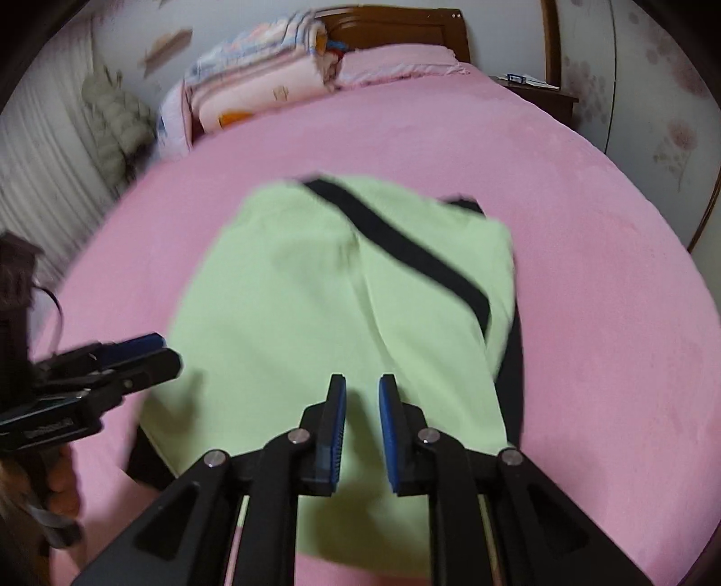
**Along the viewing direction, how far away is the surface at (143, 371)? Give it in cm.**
13.1 centimetres.

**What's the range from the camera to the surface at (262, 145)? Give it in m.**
0.602 metres.

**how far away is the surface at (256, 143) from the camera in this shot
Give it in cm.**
63.8 centimetres.

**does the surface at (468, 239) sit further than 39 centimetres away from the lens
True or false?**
False.

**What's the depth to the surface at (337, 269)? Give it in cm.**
19.3 centimetres.

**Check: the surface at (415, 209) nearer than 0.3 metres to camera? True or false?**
True.

